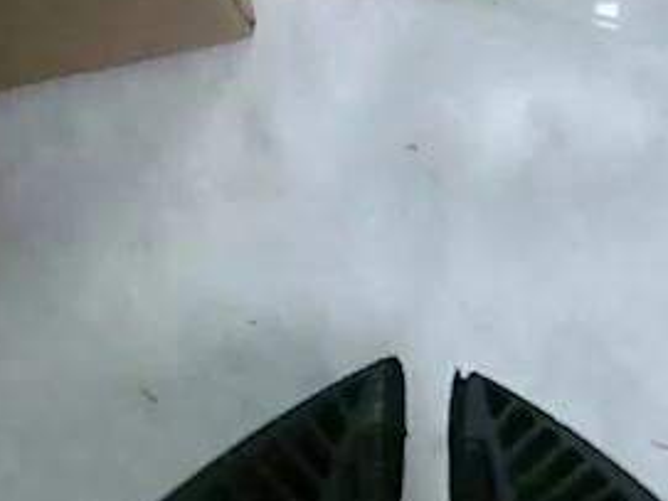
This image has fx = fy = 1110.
Q: How far does the camera sit from the spot at 28,270?
(1) 19.5 cm
(2) 31.6 cm
A: 1
Q: From this vantage point, how far off is the spot at 131,43?
(1) 37.5 cm
(2) 18.3 cm
(3) 77.1 cm
A: 2
Q: Is the spot at 13,70 at less than 40 cm from the camera?
(1) No
(2) Yes
A: 2
Q: Check: the spot at 388,62 nearer than 10 cm to camera?
(1) No
(2) Yes
A: 1
